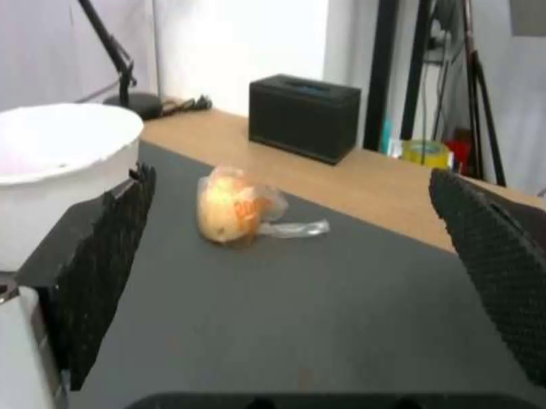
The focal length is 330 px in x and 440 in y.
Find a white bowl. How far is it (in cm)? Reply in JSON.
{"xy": [18, 165], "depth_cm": 46.2}
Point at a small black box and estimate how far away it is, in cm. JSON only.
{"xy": [302, 116], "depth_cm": 63.1}
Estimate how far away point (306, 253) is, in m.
0.409
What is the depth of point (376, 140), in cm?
84.0
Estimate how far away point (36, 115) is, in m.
0.474
